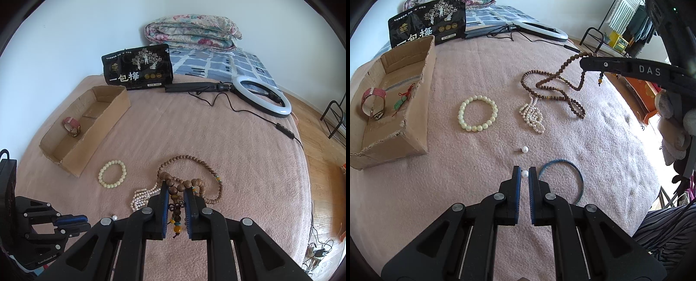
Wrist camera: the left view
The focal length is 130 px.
Q1. Which one is more in the foreground, the pink blanket at (237, 162) or the wooden beads at (173, 190)?
A1. The wooden beads.

Q2. What is the depth value of the black bag at (138, 67) in m?
A2. 0.359 m.

Q3. Let me know the depth of point (130, 94). Answer in m.
A3. 0.405 m.

